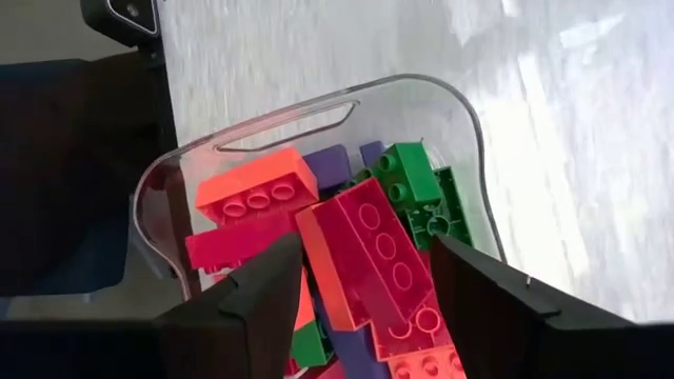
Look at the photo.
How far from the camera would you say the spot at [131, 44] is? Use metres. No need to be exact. 0.28
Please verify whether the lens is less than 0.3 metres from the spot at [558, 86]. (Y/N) Y.
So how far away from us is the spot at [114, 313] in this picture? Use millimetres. 996
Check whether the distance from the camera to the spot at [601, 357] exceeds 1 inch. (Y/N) Y.
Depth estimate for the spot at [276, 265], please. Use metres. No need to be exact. 0.08
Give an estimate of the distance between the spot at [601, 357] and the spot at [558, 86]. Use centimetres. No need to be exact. 23
